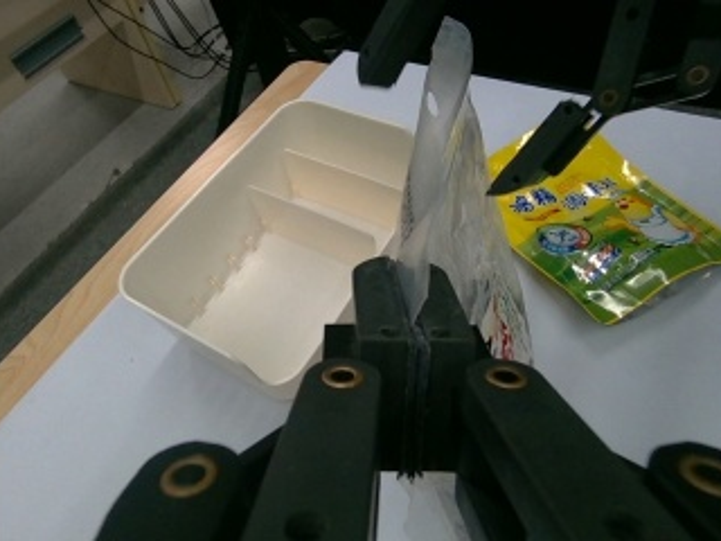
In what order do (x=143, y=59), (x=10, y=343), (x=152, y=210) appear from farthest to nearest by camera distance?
(x=143, y=59) → (x=10, y=343) → (x=152, y=210)

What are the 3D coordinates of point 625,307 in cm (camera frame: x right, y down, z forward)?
(18.9, 2.7, 35.5)

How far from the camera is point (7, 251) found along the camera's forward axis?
1341 mm

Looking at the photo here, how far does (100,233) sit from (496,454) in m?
1.488

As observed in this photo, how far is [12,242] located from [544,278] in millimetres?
1493

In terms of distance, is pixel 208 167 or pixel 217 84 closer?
pixel 208 167

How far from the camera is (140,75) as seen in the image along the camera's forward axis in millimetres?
1572

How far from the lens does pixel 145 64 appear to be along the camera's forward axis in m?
1.516

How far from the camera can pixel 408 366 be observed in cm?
8.1

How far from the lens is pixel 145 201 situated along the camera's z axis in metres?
1.394

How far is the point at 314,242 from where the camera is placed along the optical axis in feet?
1.422

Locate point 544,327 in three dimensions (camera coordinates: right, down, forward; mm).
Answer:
(141, 44, 380)

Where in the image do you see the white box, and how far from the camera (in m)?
(251, 260), 0.447 m

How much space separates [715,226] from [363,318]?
1.386 ft

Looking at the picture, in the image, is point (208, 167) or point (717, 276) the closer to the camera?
point (717, 276)

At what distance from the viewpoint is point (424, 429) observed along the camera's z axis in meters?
0.081

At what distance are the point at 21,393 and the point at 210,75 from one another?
1.548 meters

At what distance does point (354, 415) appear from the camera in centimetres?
6.4
